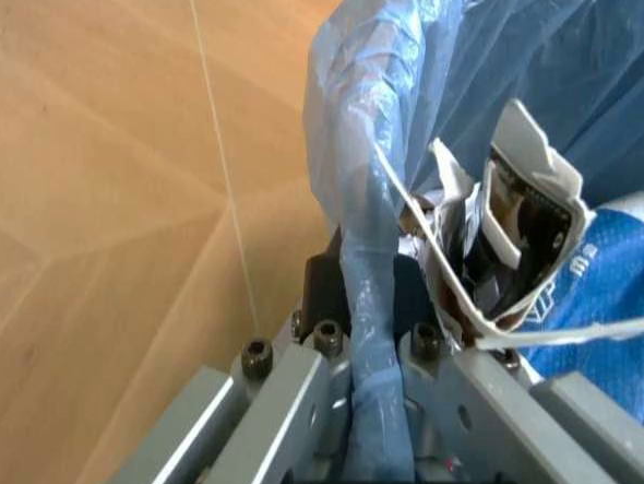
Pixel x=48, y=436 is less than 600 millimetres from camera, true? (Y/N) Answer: Y
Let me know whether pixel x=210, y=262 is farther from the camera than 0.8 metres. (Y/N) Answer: N
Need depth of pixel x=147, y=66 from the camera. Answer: 49.8 centimetres
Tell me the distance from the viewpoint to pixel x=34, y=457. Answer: 33.6 centimetres
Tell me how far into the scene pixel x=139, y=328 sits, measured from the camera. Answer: 38.3 centimetres
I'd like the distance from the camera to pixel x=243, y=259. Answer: 42.0 centimetres
